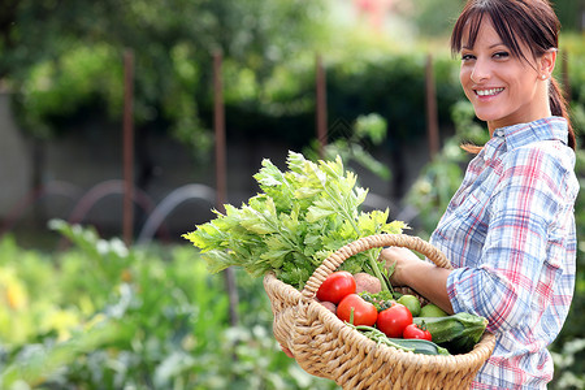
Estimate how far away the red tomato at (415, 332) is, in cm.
279.6
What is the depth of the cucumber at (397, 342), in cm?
275.8
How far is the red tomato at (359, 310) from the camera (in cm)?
281.9
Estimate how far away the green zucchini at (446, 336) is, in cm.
279.6
